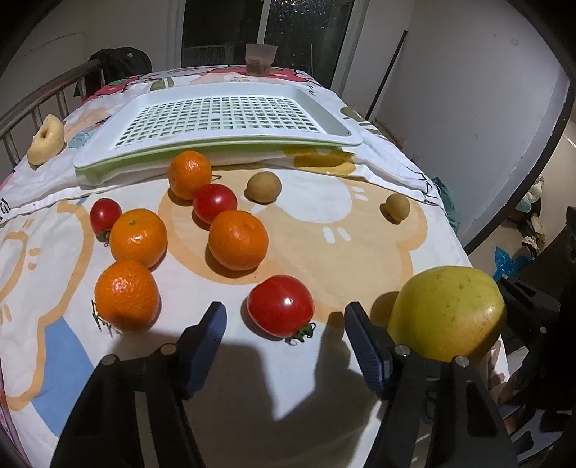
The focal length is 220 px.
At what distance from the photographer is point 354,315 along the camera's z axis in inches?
4.02

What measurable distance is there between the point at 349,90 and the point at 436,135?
0.94 m

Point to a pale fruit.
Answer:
(46,138)

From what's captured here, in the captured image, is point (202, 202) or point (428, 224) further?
point (428, 224)

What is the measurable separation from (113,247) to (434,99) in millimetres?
1910

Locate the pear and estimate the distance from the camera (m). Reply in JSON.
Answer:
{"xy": [446, 313], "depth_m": 0.083}

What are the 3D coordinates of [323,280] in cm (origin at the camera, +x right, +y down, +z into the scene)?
(2.6, 2.2, 14.7)

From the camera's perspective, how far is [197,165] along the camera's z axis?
0.15 meters

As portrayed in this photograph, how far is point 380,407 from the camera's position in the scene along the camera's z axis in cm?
9.9

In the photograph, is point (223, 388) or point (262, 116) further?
point (262, 116)

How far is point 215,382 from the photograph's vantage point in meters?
0.10

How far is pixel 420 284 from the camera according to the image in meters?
0.11

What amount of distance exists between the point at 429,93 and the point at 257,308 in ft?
6.33

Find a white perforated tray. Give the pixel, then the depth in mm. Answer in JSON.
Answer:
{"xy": [324, 118], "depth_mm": 266}

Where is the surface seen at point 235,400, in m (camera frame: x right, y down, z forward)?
(-0.025, 0.080, 0.094)

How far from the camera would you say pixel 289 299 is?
4.15 inches

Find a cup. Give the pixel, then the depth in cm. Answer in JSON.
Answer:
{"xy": [261, 59], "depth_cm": 43.5}

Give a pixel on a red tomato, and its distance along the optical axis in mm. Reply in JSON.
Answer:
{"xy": [280, 311], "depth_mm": 103}

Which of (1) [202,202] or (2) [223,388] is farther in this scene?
(1) [202,202]

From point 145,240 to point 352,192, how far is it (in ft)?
0.62

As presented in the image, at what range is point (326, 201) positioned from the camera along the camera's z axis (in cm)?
19.6

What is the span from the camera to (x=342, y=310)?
0.446ft
